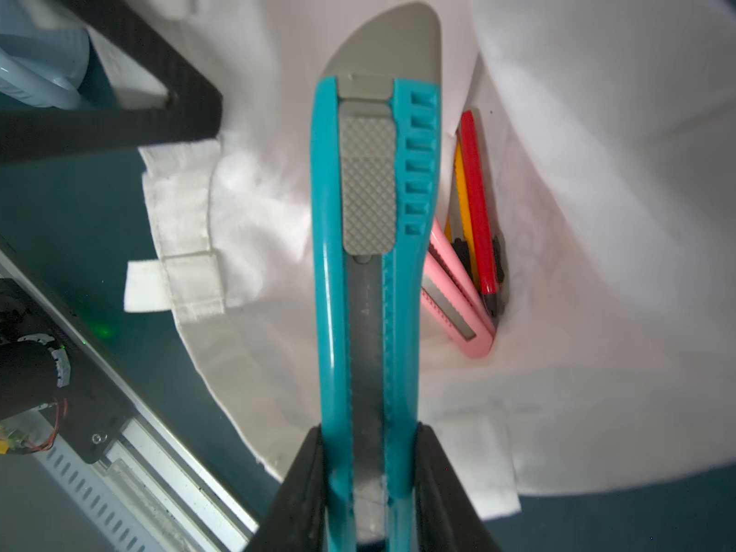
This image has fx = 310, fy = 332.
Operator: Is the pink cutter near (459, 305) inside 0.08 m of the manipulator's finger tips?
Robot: no
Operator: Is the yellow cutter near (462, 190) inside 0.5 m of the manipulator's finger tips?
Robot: yes
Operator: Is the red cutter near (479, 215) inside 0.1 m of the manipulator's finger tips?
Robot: no
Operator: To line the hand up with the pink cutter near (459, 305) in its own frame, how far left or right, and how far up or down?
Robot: right 0.076 m / down 0.040 m
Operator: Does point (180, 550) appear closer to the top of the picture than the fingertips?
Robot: no
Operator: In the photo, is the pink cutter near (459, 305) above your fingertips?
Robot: yes
